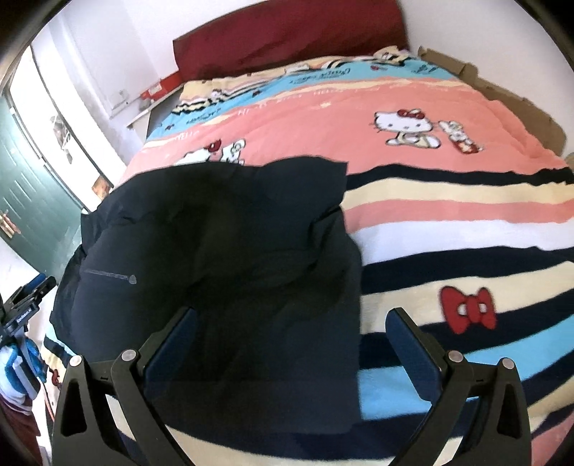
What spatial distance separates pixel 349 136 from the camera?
409 mm

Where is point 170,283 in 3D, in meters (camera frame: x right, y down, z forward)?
(-0.106, 0.033, 0.170)

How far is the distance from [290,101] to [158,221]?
622 millimetres

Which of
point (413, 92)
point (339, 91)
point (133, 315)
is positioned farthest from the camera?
point (339, 91)

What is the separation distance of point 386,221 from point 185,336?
249 mm

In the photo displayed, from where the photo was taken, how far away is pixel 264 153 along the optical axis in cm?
44.9

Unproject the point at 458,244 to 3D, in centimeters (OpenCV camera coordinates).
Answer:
(19.7, -0.2, 20.7)

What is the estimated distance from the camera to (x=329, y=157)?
0.378m

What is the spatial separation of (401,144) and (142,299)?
460 millimetres

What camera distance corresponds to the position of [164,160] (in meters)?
0.616

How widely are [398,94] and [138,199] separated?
0.701 metres

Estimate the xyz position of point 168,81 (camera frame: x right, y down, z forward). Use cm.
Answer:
(-79.9, -106.8, 97.6)

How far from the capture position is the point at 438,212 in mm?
242

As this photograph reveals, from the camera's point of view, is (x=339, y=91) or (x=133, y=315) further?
(x=339, y=91)

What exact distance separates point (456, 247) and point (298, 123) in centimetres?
45.7

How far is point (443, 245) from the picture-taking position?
0.698ft

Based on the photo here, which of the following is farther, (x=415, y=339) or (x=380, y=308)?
(x=380, y=308)

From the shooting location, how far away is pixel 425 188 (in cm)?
27.2

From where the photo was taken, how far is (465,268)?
0.187 metres

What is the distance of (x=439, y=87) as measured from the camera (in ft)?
1.536

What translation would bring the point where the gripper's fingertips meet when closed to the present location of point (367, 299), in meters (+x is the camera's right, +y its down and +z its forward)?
(0.078, 0.019, 0.085)

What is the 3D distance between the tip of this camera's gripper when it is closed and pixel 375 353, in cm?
10.7

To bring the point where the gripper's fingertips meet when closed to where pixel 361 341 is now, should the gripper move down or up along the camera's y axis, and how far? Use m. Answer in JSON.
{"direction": "down", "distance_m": 0.054}

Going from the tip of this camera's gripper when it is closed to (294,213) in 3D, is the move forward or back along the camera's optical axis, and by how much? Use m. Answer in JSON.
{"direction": "forward", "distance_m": 0.070}

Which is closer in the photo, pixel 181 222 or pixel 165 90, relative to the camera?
pixel 181 222

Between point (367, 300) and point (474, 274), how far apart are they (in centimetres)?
13.0

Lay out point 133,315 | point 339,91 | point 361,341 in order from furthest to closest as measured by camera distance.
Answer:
point 339,91 → point 361,341 → point 133,315
